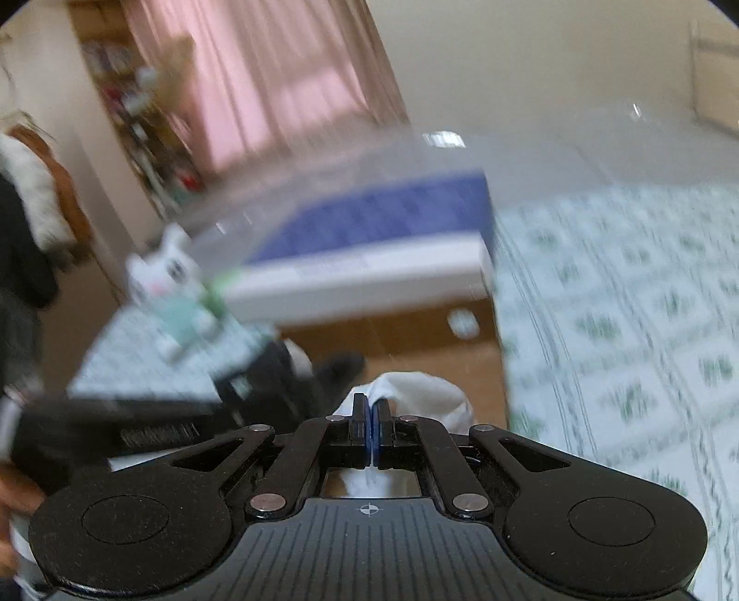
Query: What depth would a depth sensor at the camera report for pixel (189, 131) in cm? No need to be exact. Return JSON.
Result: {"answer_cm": 173}
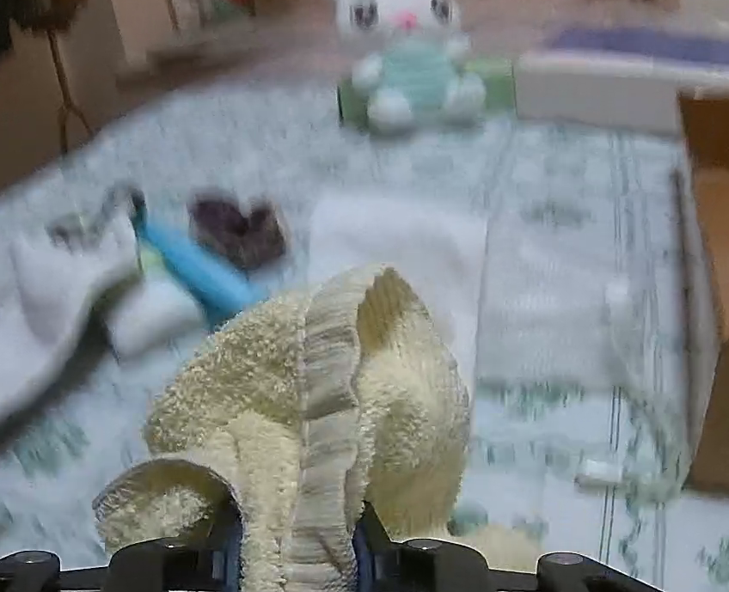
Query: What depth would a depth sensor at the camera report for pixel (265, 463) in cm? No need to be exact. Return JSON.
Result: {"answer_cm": 13}
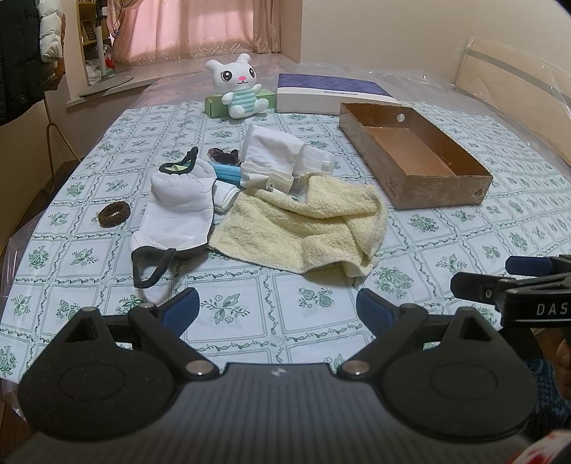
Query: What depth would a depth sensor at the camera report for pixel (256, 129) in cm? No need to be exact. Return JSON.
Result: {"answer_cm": 39}
